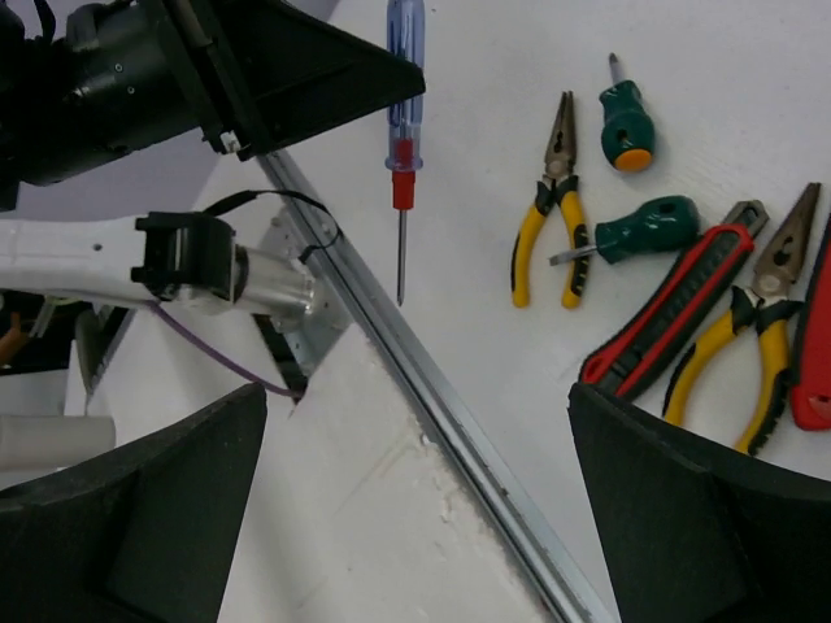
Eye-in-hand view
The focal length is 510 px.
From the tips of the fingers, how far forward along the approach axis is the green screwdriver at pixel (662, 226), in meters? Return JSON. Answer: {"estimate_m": 0.158}
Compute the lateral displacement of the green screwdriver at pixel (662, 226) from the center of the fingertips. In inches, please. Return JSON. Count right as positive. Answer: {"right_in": 5.8}
